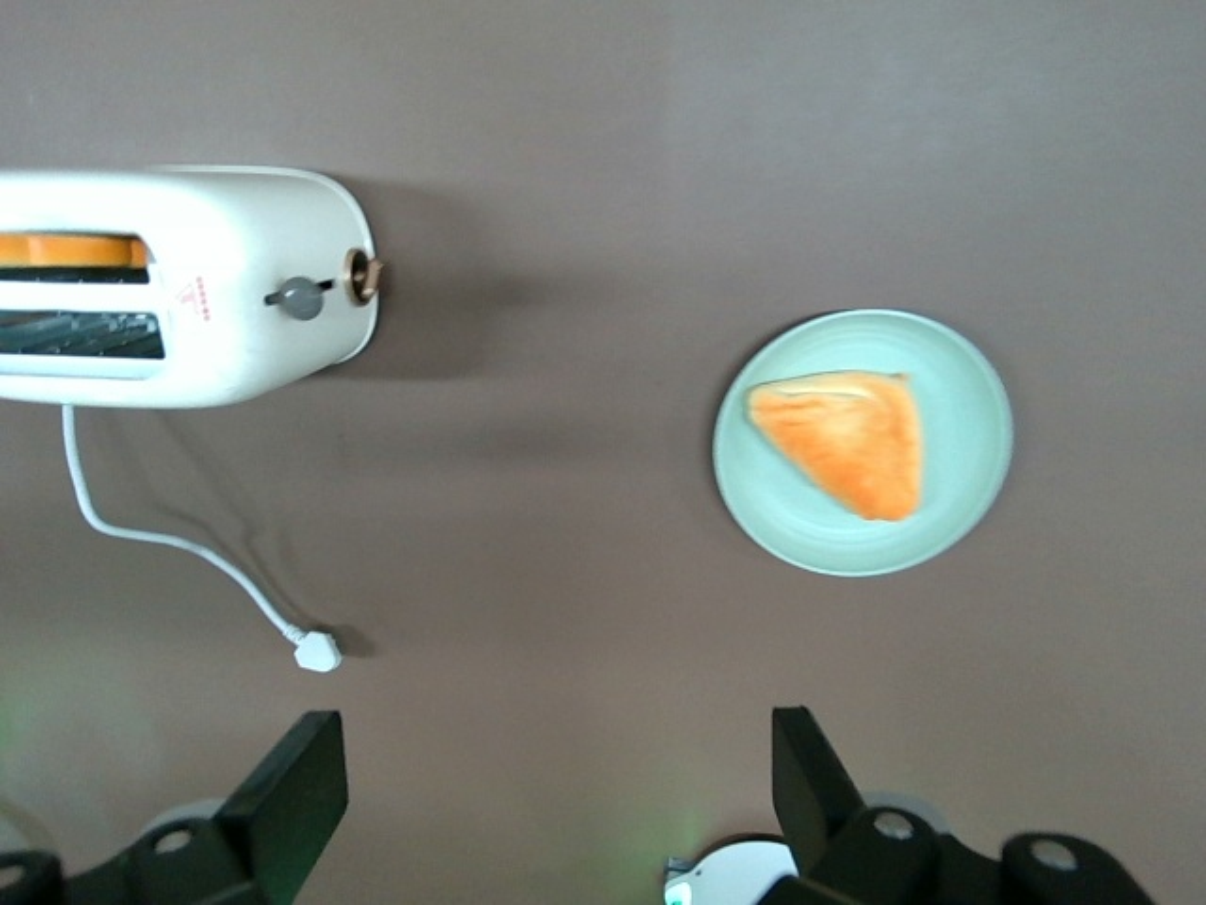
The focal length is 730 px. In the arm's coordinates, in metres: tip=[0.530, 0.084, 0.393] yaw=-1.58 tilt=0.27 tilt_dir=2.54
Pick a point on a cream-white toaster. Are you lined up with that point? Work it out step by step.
Cream-white toaster: pixel (210, 227)
Where the gripper would land: (681, 340)
Error right in the image ~ -0.233 m
Error up in the image ~ 0.091 m
Image right, in the arm's axes = (cos(yaw), sin(yaw)) = (cos(-1.58), sin(-1.58)) = (-0.009, -1.000)
Image up, in the arm's axes = (-sin(yaw), cos(yaw)) = (1.000, -0.009)
Move = error right * image right + error up * image up = -0.233 * (-0.009, -1.000) + 0.091 * (1.000, -0.009) = (0.093, 0.232) m
New position = tip + move = (0.530, 0.084) + (0.093, 0.232) = (0.623, 0.316) m
Length of the move = sqrt(0.093**2 + 0.232**2) = 0.250 m
Lined up (within 0.02 m)? 0.250 >= 0.02, so no
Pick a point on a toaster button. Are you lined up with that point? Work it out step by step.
Toaster button: pixel (300, 298)
Where the gripper would land: (681, 340)
Error right in the image ~ -0.198 m
Error up in the image ~ 0.051 m
Image right, in the arm's axes = (cos(yaw), sin(yaw)) = (cos(-1.58), sin(-1.58)) = (-0.009, -1.000)
Image up, in the arm's axes = (-sin(yaw), cos(yaw)) = (1.000, -0.009)
Move = error right * image right + error up * image up = -0.198 * (-0.009, -1.000) + 0.051 * (1.000, -0.009) = (0.053, 0.198) m
New position = tip + move = (0.530, 0.084) + (0.053, 0.198) = (0.583, 0.282) m
Length of the move = sqrt(0.053**2 + 0.198**2) = 0.205 m
Lined up (within 0.02 m)? 0.205 >= 0.02, so no
